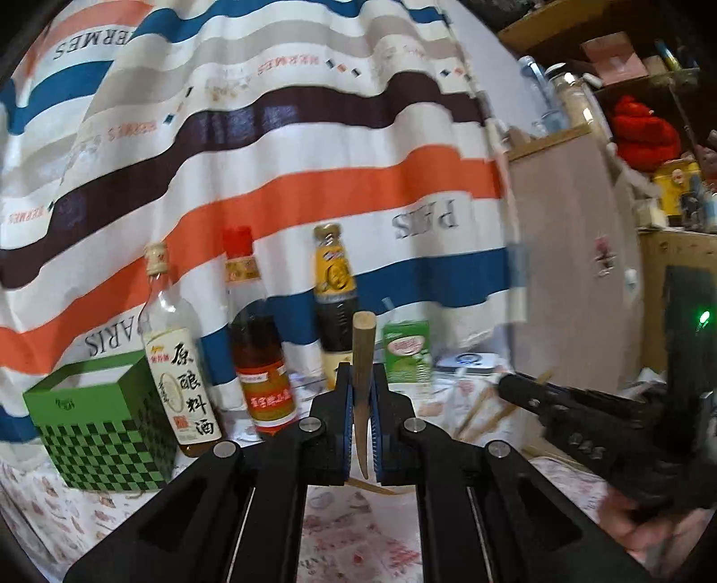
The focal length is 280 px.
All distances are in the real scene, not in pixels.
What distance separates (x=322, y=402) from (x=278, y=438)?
0.085ft

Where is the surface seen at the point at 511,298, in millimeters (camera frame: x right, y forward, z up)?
(235, 372, 2)

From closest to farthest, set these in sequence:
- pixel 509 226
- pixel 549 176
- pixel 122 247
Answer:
pixel 122 247, pixel 549 176, pixel 509 226

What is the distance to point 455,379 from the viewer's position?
0.388 meters

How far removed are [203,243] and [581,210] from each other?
0.472 metres

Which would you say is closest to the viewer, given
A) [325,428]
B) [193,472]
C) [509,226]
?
[193,472]

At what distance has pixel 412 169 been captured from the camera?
1.082 feet

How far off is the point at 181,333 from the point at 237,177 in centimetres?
20.3

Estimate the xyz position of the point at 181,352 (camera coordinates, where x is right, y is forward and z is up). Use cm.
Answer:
(-18.6, 24.6, -5.6)

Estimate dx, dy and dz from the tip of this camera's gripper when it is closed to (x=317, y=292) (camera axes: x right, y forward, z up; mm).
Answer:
(-45, 186, 43)

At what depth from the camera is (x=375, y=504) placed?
0.798 ft

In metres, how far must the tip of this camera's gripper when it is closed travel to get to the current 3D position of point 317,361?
0.222

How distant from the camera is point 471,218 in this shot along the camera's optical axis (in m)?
0.315

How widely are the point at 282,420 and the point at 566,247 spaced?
16.91 inches

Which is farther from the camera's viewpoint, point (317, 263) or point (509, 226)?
point (509, 226)

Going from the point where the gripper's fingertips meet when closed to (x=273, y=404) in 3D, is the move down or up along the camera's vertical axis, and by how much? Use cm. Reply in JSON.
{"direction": "down", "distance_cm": 8.6}

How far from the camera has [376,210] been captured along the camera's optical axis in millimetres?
368

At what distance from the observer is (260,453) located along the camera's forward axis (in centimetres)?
7.2

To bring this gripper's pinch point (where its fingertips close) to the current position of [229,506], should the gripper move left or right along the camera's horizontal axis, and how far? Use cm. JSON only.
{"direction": "left", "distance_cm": 3.3}

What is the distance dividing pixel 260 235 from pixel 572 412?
35.1 centimetres

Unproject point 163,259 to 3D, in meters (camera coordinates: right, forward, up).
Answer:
(-0.211, 0.244, 0.043)

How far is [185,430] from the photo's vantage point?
24.8cm

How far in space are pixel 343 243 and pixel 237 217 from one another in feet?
0.461

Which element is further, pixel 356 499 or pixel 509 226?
pixel 509 226

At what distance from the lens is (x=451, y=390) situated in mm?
371

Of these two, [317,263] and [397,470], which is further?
[317,263]

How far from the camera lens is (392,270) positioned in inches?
15.33
